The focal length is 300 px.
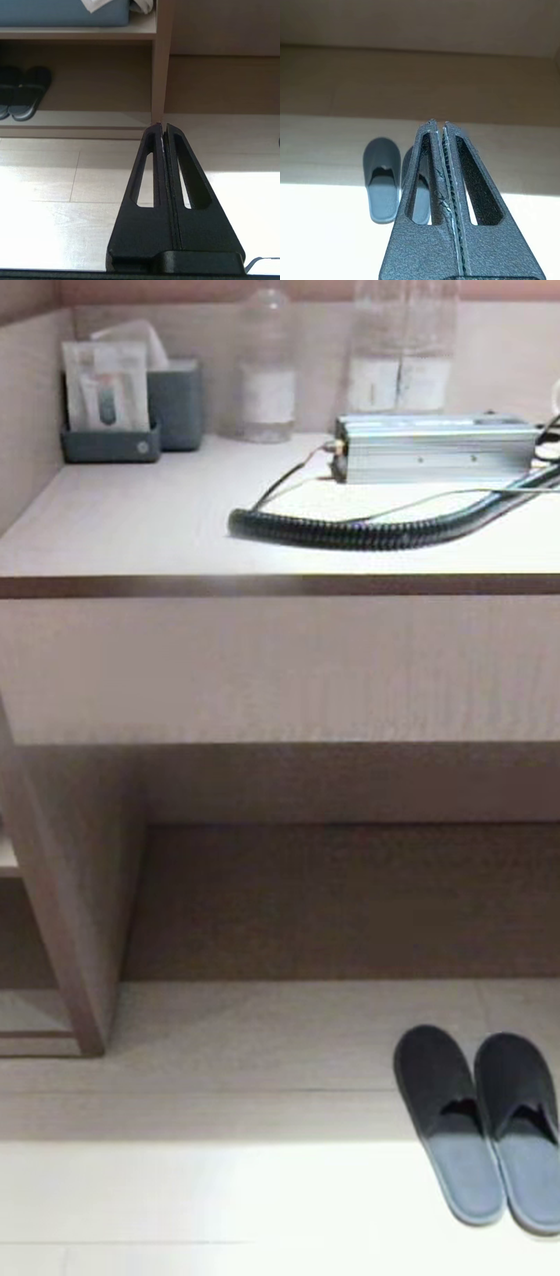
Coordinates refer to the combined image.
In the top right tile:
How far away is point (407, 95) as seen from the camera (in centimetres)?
108.5

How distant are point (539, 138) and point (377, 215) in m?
0.57

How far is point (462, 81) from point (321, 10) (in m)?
0.59

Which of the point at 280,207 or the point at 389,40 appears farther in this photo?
the point at 389,40

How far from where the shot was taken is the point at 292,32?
120.5 centimetres

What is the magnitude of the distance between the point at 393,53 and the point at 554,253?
90.6cm

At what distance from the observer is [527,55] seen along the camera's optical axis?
124.2cm

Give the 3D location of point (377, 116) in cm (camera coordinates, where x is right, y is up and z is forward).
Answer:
(-14.1, 7.8, 101.8)

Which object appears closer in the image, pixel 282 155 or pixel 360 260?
pixel 360 260

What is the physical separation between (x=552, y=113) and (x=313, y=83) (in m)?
0.85

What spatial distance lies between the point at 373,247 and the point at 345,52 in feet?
2.65

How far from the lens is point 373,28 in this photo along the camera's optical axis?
118.2 cm

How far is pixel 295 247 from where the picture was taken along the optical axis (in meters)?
0.74

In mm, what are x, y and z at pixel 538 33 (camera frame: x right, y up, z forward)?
(457, 408, 1170)

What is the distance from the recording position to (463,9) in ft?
3.66

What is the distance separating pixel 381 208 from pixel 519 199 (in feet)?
1.25

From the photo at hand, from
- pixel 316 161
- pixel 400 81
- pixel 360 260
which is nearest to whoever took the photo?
pixel 360 260

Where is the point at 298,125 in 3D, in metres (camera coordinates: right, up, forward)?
(-0.391, 0.048, 0.982)

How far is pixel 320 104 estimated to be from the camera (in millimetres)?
1043

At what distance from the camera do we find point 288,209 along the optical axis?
80.1 centimetres

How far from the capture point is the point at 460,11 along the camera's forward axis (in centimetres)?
111.8

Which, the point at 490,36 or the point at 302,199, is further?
the point at 490,36

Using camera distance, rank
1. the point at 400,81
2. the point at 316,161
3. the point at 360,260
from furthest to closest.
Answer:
the point at 400,81 → the point at 316,161 → the point at 360,260
